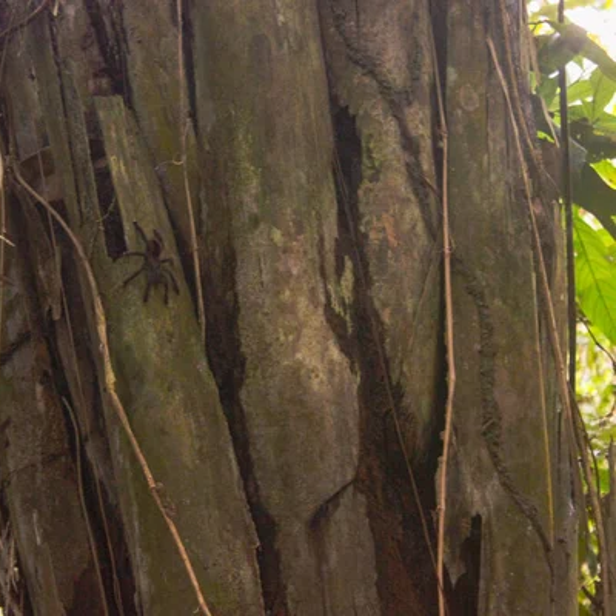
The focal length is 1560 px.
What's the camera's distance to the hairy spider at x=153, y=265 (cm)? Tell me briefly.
The camera sees the hairy spider at x=153, y=265 at a depth of 232 cm.
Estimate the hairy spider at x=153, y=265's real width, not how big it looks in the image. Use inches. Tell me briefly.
Side to side, the width of the hairy spider at x=153, y=265 is about 3 in.
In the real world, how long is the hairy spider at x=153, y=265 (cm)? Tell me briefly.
The physical length of the hairy spider at x=153, y=265 comes to roughly 13 cm.
